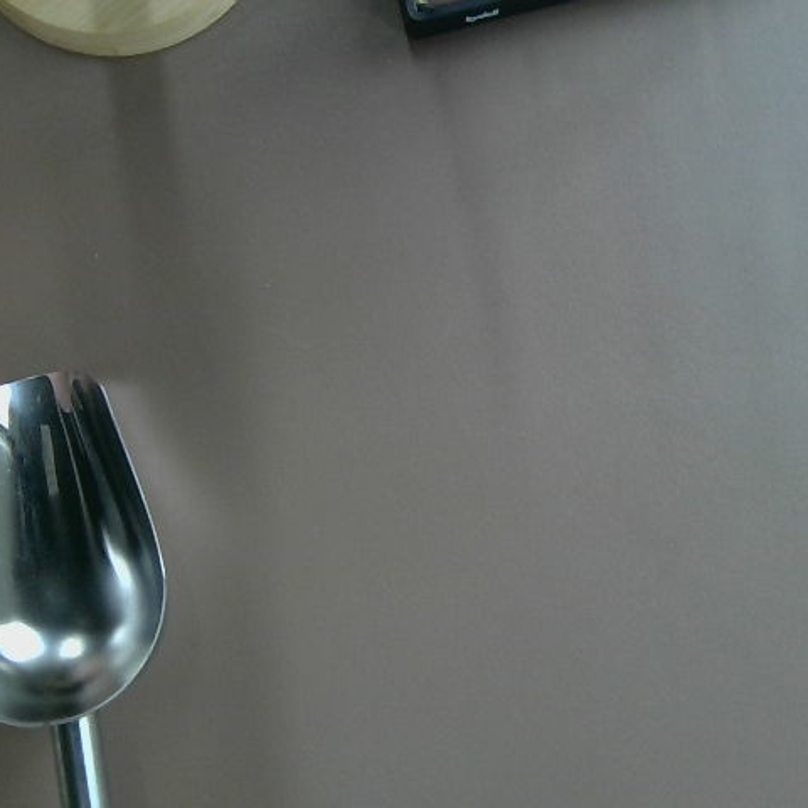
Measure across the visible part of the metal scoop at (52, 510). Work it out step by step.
Actual span: about 14.7 cm
Edges: (40, 725), (60, 372)
Apparent span = sqrt((60 - 40)^2 + (725 - 372)^2) = 354 px
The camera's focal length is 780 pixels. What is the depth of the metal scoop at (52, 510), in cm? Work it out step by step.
Distance from the camera = focal length * actual span / apparent span = 780 * 14.7 / 354 = 32.4 cm
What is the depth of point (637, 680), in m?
0.354
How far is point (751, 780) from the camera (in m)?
0.353
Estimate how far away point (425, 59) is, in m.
0.360
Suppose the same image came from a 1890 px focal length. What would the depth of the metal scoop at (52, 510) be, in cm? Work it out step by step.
Distance from the camera = focal length * actual span / apparent span = 1890 * 14.7 / 354 = 78.5 cm
